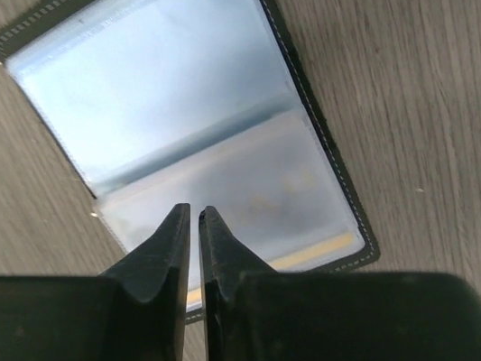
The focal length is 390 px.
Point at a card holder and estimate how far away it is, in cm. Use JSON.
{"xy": [150, 57], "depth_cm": 14.1}
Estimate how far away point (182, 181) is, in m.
0.16
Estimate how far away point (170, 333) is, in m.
0.09
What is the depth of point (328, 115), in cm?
15.3
